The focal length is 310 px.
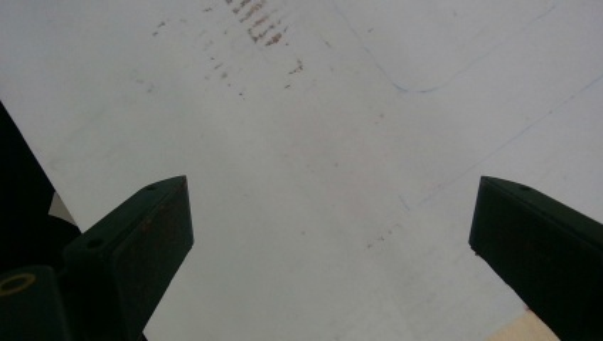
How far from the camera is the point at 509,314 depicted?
253 mm

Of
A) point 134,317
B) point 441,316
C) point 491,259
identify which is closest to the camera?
point 134,317

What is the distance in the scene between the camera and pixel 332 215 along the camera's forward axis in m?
0.265

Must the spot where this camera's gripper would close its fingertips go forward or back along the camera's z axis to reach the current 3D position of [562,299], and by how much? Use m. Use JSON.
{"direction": "back", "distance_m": 0.045}

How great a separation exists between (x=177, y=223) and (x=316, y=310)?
0.209 metres

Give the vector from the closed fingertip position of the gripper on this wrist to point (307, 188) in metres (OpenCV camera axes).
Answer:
(-0.003, 0.009, 0.154)

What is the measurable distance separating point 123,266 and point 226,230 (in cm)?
21.3

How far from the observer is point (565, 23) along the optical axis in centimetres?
26.5

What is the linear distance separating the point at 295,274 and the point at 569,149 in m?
0.255

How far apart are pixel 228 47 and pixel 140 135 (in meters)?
0.112

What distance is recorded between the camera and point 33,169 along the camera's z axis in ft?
1.039

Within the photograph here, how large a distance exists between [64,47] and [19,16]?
5.3cm

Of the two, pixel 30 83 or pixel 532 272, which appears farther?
pixel 30 83

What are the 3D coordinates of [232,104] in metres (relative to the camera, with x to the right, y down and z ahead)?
(-0.061, -0.058, 0.273)

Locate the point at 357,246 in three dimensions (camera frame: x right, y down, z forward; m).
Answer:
(0.048, 0.065, 0.262)

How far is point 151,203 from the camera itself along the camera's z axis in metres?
0.076

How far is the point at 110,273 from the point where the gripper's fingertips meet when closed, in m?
0.072

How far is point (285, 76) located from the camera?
0.894ft

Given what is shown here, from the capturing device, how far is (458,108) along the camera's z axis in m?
0.264

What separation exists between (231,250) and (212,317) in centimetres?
5.9

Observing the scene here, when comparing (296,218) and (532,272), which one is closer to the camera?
(532,272)

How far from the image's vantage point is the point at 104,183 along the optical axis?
275mm

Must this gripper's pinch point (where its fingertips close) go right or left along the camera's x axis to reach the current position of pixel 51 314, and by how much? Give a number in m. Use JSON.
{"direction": "left", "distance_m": 0.047}

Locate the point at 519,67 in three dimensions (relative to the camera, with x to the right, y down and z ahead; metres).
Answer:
(0.188, -0.088, 0.264)

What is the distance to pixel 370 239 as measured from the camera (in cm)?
26.2

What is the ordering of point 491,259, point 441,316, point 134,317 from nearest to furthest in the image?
point 134,317 → point 491,259 → point 441,316
